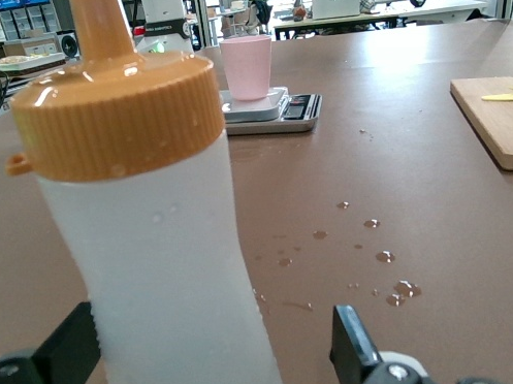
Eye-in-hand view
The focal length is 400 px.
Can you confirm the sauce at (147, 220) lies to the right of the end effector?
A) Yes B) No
B)
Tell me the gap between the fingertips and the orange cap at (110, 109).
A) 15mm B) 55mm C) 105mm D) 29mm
C)
